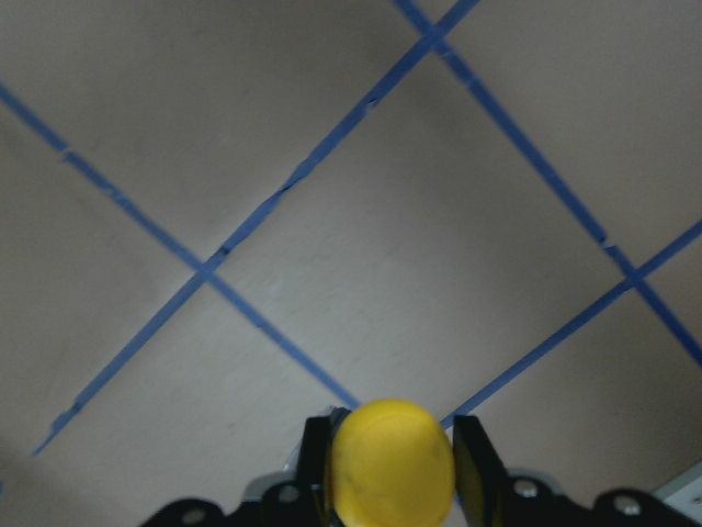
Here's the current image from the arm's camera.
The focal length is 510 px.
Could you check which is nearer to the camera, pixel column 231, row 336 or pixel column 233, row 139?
pixel column 233, row 139

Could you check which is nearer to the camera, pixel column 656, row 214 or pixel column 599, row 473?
pixel column 656, row 214

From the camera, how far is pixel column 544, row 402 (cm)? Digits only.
44.2

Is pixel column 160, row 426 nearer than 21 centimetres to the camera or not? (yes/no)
No.

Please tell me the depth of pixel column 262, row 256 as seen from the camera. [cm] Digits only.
39.5

